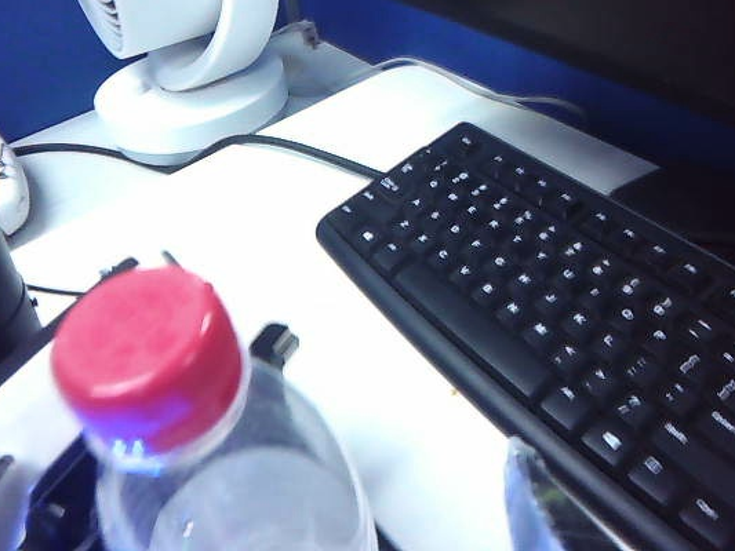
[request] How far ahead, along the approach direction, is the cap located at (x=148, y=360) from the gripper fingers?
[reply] Estimated 1.2 centimeters.
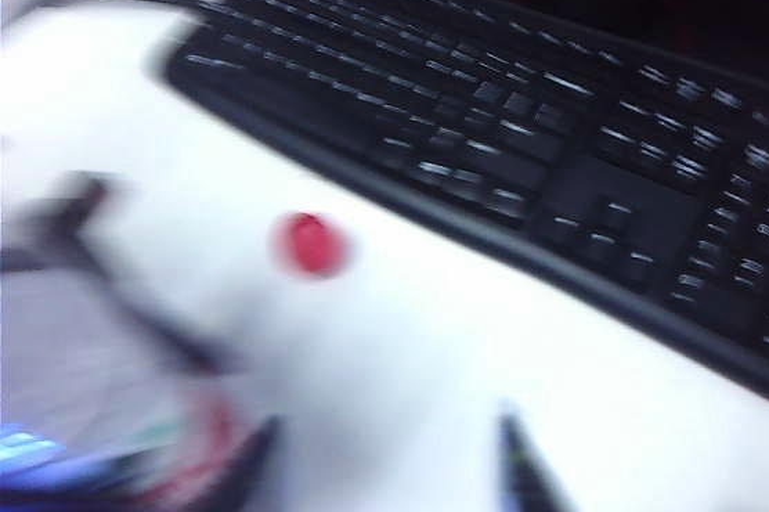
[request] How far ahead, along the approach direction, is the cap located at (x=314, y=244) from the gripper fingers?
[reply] Estimated 19.1 centimeters.
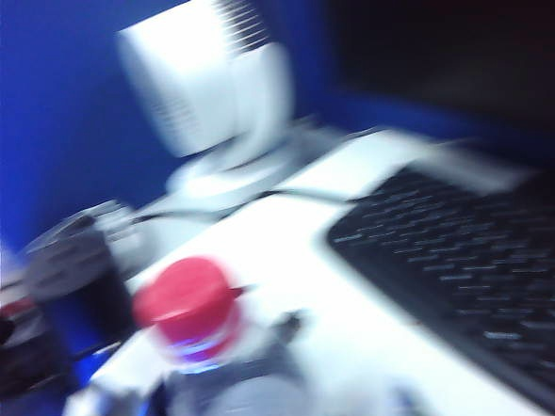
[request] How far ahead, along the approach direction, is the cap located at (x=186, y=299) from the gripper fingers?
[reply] Estimated 4.4 centimeters.
